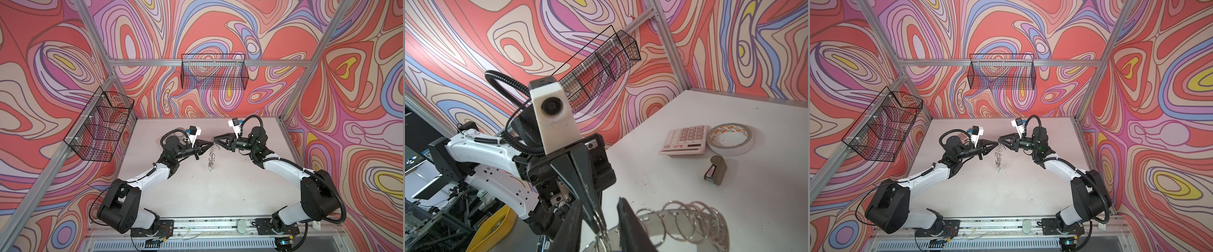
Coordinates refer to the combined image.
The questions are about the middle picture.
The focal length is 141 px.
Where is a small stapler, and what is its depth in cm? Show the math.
Pixel: (716, 167)
Edge pixels: (712, 181), (721, 156)
Apparent span = sqrt((721 - 712)^2 + (181 - 156)^2) = 27 px
Physical span ≈ 6.1 cm
Distance from the camera = focal length * physical span / apparent span = 141 * 6.1 / 27 = 31.9 cm
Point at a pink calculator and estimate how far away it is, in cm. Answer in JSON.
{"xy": [686, 139], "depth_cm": 44.1}
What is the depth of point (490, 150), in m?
0.305
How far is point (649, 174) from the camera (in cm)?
45.6
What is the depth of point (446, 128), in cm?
61.9
